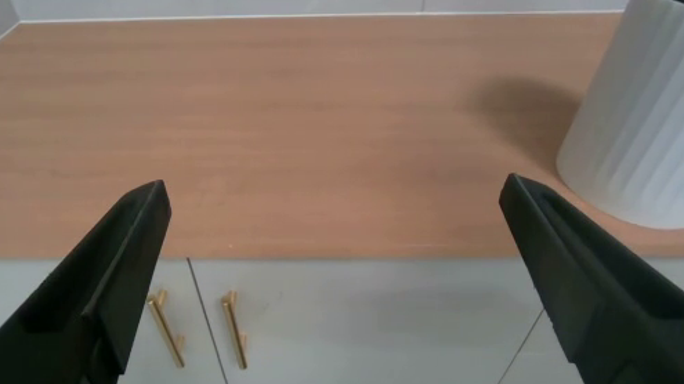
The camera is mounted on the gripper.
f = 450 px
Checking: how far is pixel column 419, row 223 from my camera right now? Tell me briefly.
Estimated at 0.449 m.
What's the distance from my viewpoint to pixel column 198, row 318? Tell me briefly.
Looks like 0.520 m.
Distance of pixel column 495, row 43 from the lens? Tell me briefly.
I'd estimate 0.806 m.
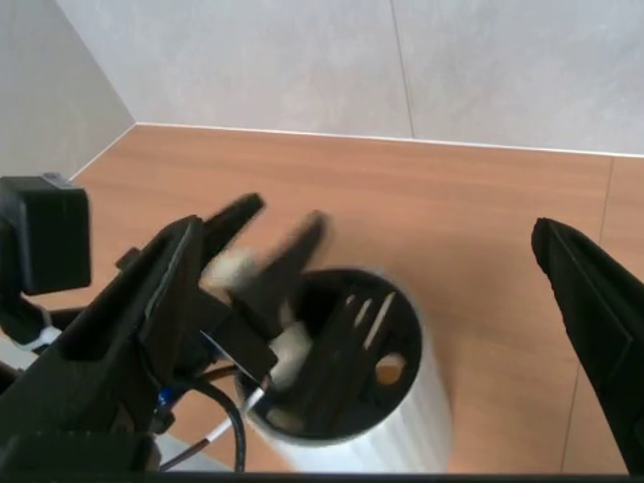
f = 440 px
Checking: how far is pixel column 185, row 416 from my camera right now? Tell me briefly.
Estimated at 0.548 m.
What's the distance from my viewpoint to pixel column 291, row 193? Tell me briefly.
Looks like 0.839 m.
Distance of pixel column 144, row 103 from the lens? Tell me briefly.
I'd estimate 1.140 m.
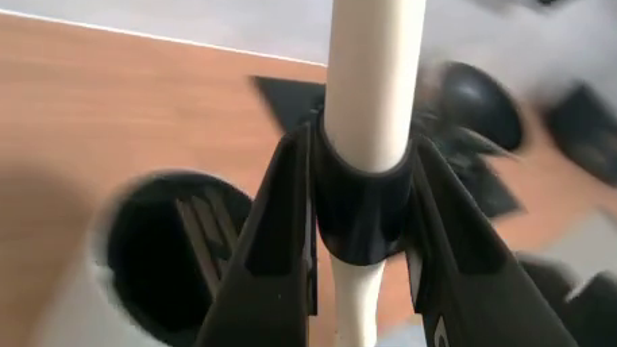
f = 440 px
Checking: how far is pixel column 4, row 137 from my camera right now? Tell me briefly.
Estimated at 0.489 m.
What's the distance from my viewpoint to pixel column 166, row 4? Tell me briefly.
Looks like 0.743 m.
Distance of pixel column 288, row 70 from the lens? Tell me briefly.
I'd estimate 0.980 m.
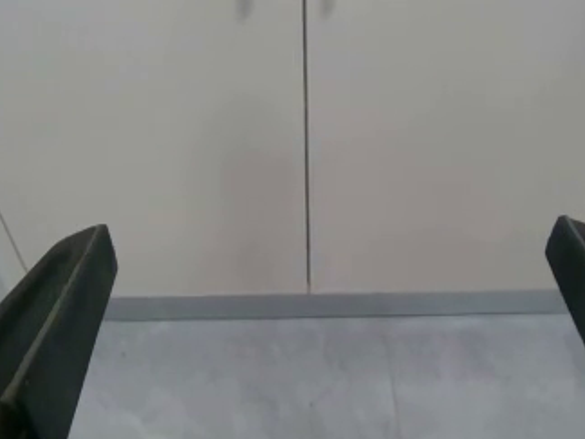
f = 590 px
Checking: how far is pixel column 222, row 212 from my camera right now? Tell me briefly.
Estimated at 0.788 m.
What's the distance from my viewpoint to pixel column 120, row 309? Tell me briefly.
Looks like 0.999 m.
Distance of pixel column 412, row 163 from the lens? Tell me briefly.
I'd estimate 0.736 m.
